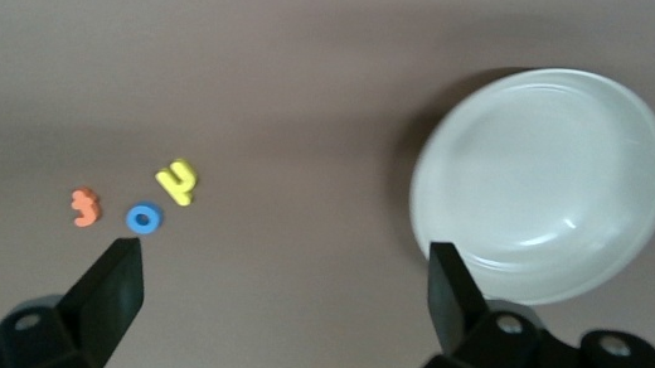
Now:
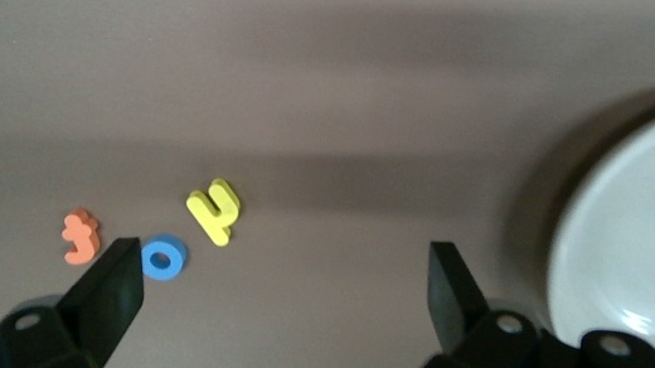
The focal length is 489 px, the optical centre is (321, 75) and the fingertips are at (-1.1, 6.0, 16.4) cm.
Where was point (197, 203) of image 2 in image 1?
[164, 176]
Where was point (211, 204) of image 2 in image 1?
[174, 177]
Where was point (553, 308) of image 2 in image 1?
[415, 229]
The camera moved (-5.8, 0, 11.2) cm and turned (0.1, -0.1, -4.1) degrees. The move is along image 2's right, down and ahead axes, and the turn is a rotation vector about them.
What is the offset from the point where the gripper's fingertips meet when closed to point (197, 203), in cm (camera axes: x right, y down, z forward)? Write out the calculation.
Match in image 1: (164, 176)
Lens distortion: small
Corrected for the turn = (164, 176) rotated by (-0.1, 0.1, 4.1) degrees = (158, 165)
Parallax in x = 158 - 197 = -39 px
Pixels from centre = 158 - 321 = -163 px
Depth = (focal length * move right - pixels from centre * move ahead) / parallax = (489 * (-5.8) - (-163) * 11.2) / (-39) = (-2836.2 - (-1825.6)) / (-39) = -1010.6 / (-39) = 25.9 cm
Right of the camera = (x - centre x) * depth / focal length = (197 - 321) * 25.9 / 489 = -6.6 cm
Down from the camera = (y - centre y) * depth / focal length = (203 - 75) * 25.9 / 489 = 6.8 cm
Offset = (right, down, depth) - fingertips = (-6.6, 6.8, 25.9) - (-1.1, 6.0, 16.4) = (-5.5, 0.8, 9.5) cm
Between the fingers? no
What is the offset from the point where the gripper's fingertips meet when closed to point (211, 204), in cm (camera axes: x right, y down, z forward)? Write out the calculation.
Match in image 1: (174, 177)
Lens distortion: small
Corrected for the turn = (174, 177) rotated by (-0.1, 0.1, 4.1) degrees = (168, 167)
Parallax in x = 168 - 211 = -43 px
Pixels from centre = 168 - 321 = -153 px
Depth = (focal length * move right - pixels from centre * move ahead) / parallax = (489 * (-5.8) - (-153) * 11.2) / (-43) = (-2836.2 - (-1713.6)) / (-43) = -1122.6 / (-43) = 26.1 cm
Right of the camera = (x - centre x) * depth / focal length = (211 - 321) * 26.1 / 489 = -5.9 cm
Down from the camera = (y - centre y) * depth / focal length = (204 - 75) * 26.1 / 489 = 6.9 cm
Offset = (right, down, depth) - fingertips = (-5.9, 6.9, 26.1) - (-1.1, 6.0, 16.4) = (-4.8, 0.9, 9.7) cm
Between the fingers? no
